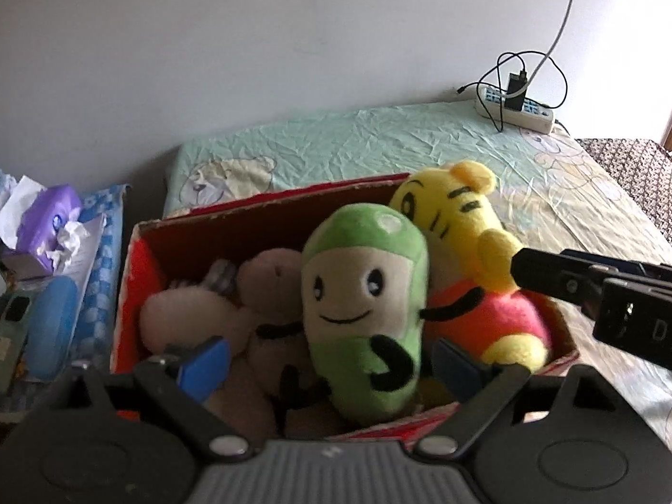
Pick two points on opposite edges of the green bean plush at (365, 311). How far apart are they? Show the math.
Real size ≈ 10.3 cm
Opposite edges: (319, 380), (420, 231)
Size in pixels = √((420 − 319)² + (380 − 231)²) = 180 px
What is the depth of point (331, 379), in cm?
18.7
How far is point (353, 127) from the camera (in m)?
0.601
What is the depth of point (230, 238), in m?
0.294
